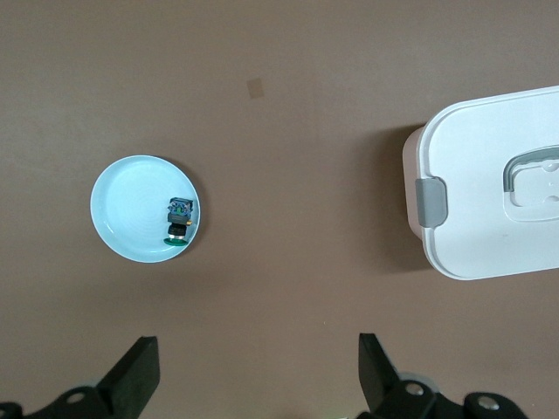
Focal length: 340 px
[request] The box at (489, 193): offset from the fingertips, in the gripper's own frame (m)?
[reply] Go 0.276 m to the right, 0.064 m up and 0.274 m forward.
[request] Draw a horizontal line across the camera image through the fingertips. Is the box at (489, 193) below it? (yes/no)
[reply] No.
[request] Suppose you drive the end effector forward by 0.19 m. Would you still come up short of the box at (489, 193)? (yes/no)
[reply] Yes.
